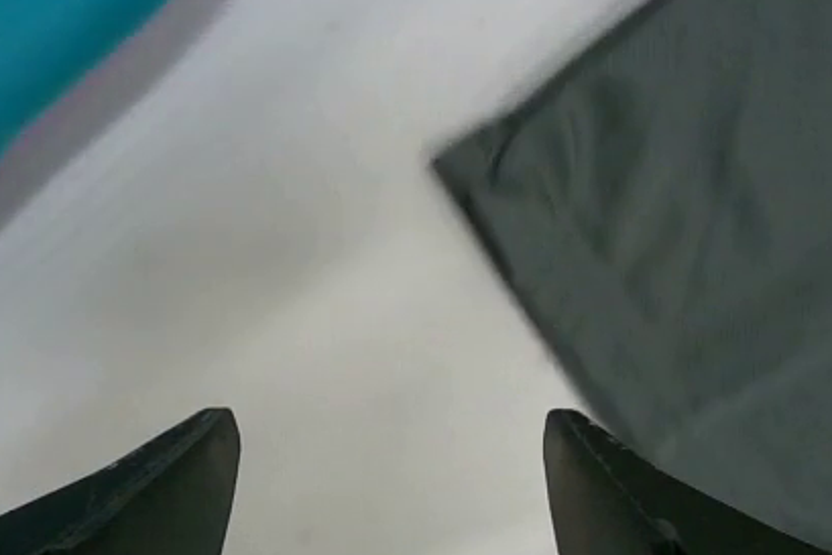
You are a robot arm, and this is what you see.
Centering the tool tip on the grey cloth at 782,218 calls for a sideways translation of 10.1 centimetres to the right.
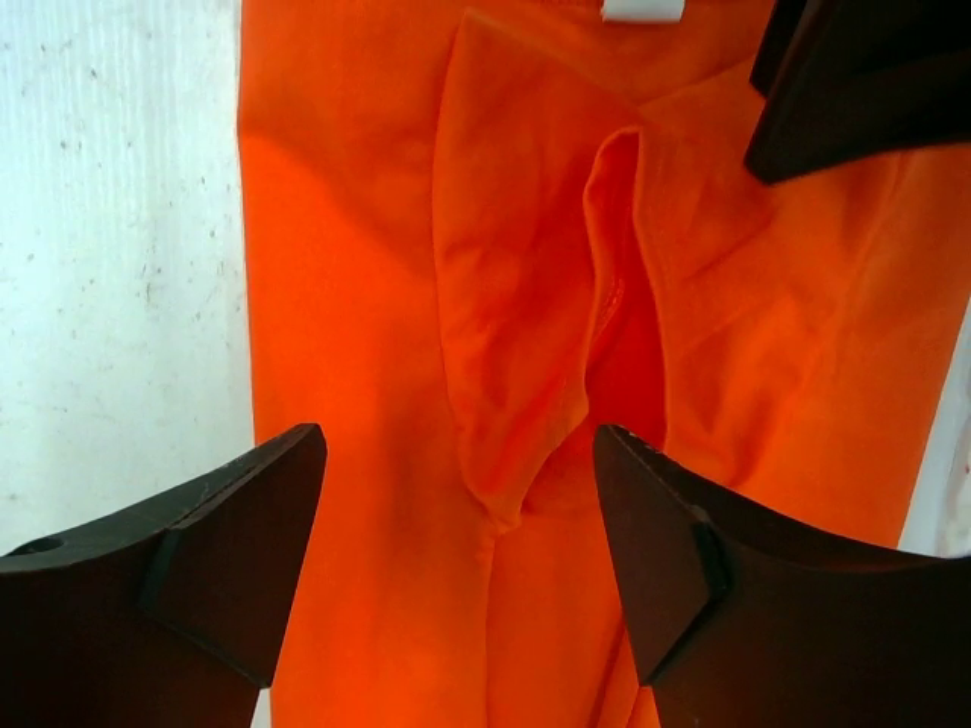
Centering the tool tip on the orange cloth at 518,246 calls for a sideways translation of 1.9 centimetres to the right.
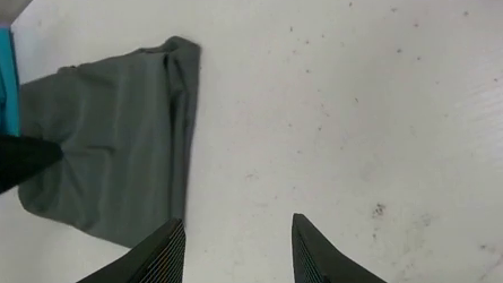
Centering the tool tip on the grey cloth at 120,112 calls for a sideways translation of 13.7 centimetres to the left.
